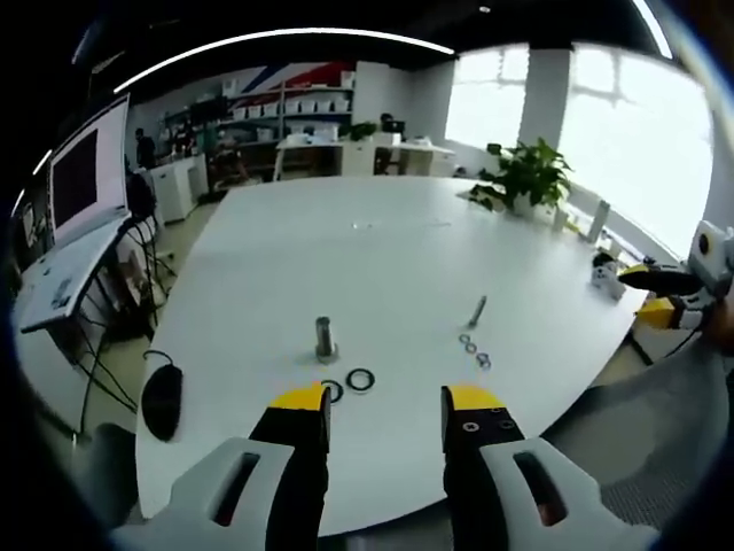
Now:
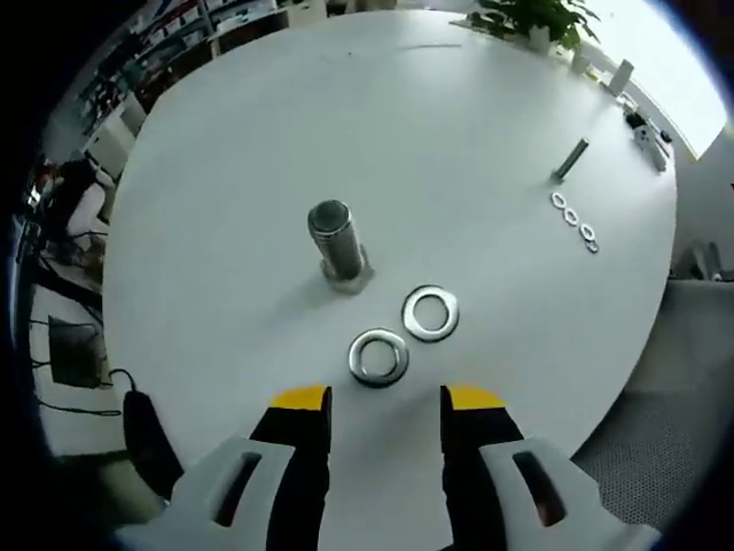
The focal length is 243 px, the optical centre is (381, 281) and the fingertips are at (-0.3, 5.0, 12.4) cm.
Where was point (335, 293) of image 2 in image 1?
[318, 361]
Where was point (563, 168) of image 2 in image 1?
[473, 318]
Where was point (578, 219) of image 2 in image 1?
[478, 349]
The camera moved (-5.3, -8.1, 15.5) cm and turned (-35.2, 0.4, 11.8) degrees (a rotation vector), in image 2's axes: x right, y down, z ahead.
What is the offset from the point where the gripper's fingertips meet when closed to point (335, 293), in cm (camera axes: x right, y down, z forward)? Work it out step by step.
Same point in image 1: (318, 361)
Lens distortion: too large to triangulate
Depth ≈ 16.1 cm
Right of the camera = (x - centre x) × depth / focal length = (335 - 381) × 16.1 / 243 = -3.0 cm
Down from the camera = (y - centre y) × depth / focal length = (293 - 281) × 16.1 / 243 = 0.8 cm
From the fingertips = (right, down, depth) - fingertips = (-3.0, 0.8, 16.1) - (-0.3, 5.0, 12.4) = (-2.7, -4.2, 3.7) cm
Would closing now pinch that exact spot? no
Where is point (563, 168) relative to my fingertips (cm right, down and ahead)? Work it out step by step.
Same point in image 1: (473, 318)
Lens distortion: too large to triangulate
Depth ≈ 17.3 cm
Right of the camera ≈ 18.2 cm
Down from the camera ≈ -11.4 cm
From the fingertips = (right, down, depth) - fingertips = (18.2, -11.4, 17.3) - (-0.3, 5.0, 12.4) = (18.5, -16.4, 4.9) cm
Would closing now pinch that exact spot? no
